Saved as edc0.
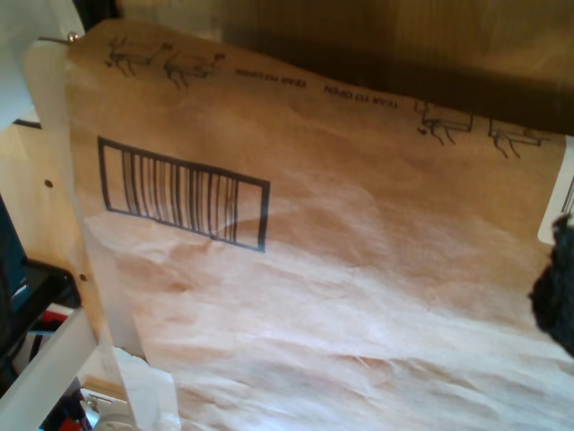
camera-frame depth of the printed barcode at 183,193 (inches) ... 8.6
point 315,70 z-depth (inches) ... 11.1
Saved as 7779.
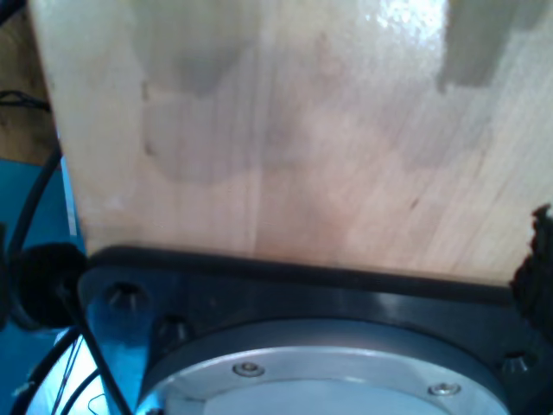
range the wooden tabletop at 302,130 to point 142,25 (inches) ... 1.5
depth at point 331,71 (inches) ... 3.9
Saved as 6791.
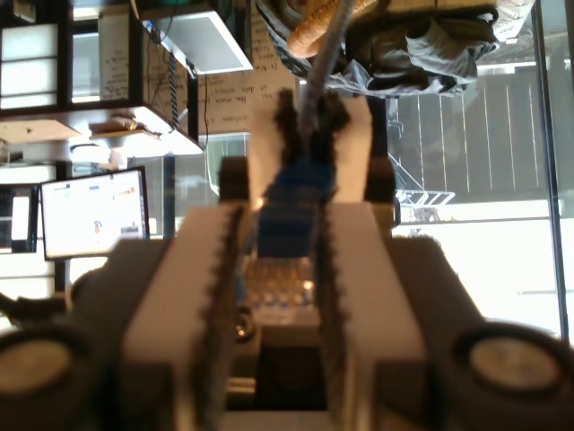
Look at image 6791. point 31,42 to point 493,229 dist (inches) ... 99.5
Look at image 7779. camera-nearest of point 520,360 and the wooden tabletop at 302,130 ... wooden tabletop at 302,130
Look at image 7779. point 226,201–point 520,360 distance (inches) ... 3.9
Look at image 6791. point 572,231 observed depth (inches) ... 117.9
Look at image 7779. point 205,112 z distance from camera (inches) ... 4.3
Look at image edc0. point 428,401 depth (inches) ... 11.5
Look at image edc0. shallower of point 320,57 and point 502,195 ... point 502,195
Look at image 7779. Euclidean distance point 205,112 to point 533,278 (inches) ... 3.5
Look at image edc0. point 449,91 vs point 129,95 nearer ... point 129,95
